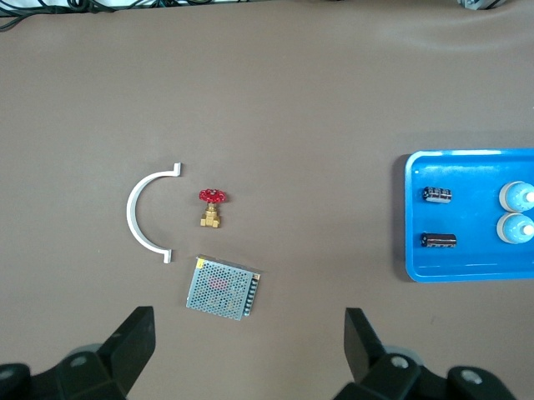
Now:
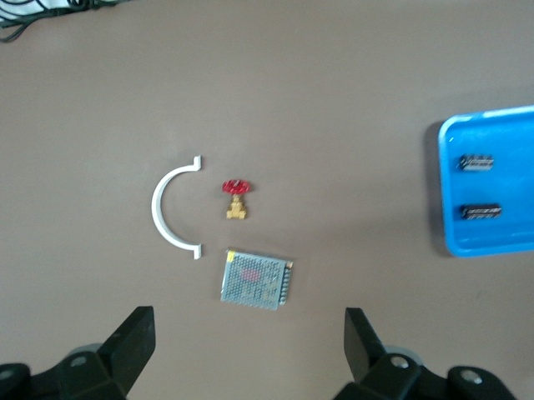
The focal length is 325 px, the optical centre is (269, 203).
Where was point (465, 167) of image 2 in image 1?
[427, 198]
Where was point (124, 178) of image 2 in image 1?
[102, 177]
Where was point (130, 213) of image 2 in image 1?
[104, 212]
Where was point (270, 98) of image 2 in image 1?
[254, 116]
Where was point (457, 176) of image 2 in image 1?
[420, 206]
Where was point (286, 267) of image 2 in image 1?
[253, 279]
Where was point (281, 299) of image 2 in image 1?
[246, 310]
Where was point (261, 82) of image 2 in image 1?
[247, 100]
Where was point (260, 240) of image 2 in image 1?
[231, 250]
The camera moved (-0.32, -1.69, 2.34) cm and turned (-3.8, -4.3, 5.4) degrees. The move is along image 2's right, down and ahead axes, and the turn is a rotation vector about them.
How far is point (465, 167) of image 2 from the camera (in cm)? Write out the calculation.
Same point in image 1: (427, 198)
Lens distortion: small
Corrected for the turn = (427, 198) rotated by (3.8, 4.3, -5.4) degrees = (457, 159)
Shift in x = 457 - 465 = -8 px, too small to triangulate
Estimated depth ≈ 59.0 cm
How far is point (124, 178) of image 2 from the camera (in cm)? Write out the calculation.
Same point in image 1: (102, 177)
Lens distortion: small
Corrected for the turn = (102, 177) rotated by (3.8, 4.3, -5.4) degrees = (128, 171)
Shift in y = 171 - 178 = -7 px, too small to triangulate
Estimated depth ≈ 64.8 cm
